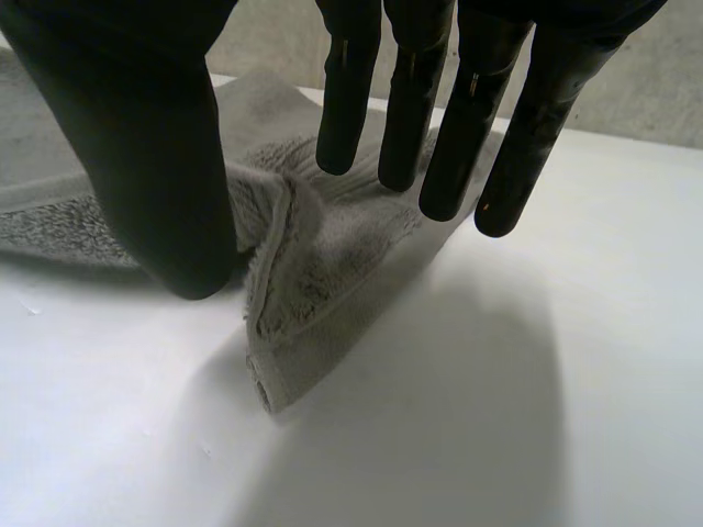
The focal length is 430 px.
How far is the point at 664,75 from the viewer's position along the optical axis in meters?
0.558

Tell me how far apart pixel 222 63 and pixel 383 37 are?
0.947ft

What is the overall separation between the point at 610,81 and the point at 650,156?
0.383 feet

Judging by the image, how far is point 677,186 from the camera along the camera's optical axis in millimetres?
493

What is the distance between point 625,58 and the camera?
564 mm

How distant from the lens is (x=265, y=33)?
2.293ft

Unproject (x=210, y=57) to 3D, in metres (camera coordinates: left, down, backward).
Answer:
(0.238, -0.351, -0.745)

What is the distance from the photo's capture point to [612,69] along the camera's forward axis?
0.573m

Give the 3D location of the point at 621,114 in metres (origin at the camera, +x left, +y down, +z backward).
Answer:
(-0.378, -0.201, -0.592)

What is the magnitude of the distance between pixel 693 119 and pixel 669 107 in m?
0.034

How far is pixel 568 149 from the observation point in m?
0.552

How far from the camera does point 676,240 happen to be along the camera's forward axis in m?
0.402

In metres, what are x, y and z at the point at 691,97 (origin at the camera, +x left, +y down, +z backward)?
(-0.448, -0.212, -0.559)

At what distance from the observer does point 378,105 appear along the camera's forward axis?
25.60 inches

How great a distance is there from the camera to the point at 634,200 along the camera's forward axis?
0.459 m
